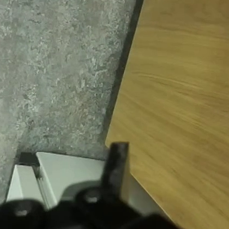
| farther from lens, the spot at (150, 167) or the spot at (8, 65) | the spot at (8, 65) |
| sensor-to-spot at (155, 170) distance | 67 cm |
| the cabinet door at (210, 65) observed depth | 57 cm |
| depth of the spot at (20, 74) | 101 cm |
| the spot at (18, 8) depth estimate | 97 cm |
| proximity winner the spot at (226, 30) vs the spot at (135, 133) | the spot at (226, 30) |
| dist the cabinet door at (210, 65) to the spot at (155, 170) | 20 cm |
| distance from the spot at (135, 133) to the spot at (8, 65) | 40 cm |
